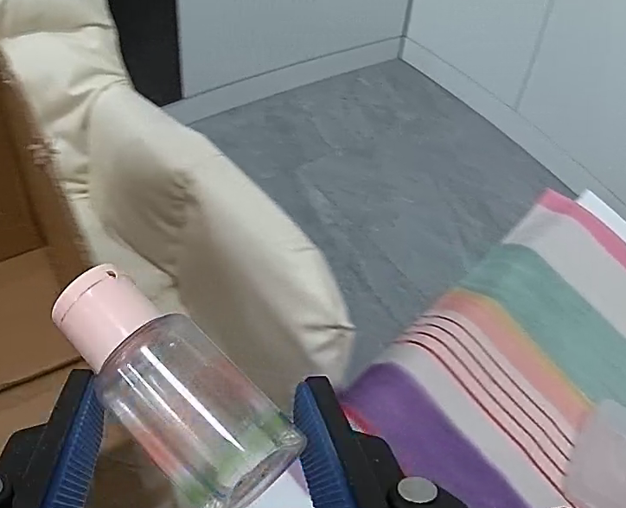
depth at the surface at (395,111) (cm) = 138
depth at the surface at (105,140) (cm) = 44
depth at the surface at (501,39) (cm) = 125
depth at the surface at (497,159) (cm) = 131
